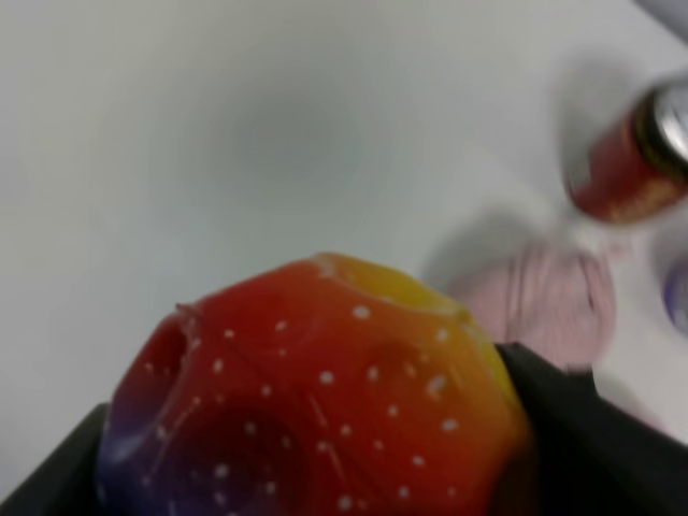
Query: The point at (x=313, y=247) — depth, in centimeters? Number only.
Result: 39.7
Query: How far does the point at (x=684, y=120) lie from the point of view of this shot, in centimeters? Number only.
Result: 32.6
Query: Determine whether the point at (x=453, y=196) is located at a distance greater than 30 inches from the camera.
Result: no
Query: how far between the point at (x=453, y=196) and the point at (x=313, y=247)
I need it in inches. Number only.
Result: 3.7
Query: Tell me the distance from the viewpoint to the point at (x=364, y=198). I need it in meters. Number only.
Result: 0.408
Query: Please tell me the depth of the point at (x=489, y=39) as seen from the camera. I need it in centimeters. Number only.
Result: 44.5
